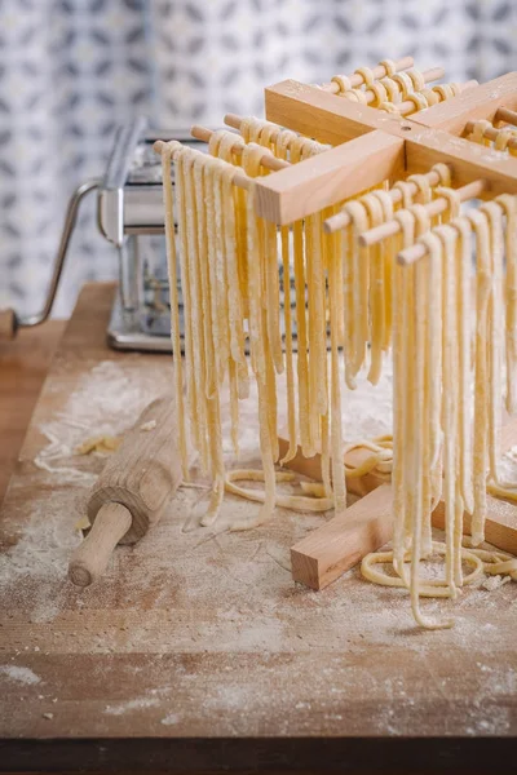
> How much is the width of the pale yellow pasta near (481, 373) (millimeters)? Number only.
8
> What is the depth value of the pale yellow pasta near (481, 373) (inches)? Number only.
55.0
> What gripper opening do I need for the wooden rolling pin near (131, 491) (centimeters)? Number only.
6.3
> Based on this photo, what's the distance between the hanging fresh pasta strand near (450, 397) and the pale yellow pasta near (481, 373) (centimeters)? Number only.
5.2
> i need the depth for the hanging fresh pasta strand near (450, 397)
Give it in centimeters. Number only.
135.7
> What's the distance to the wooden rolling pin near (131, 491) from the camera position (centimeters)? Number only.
154.3
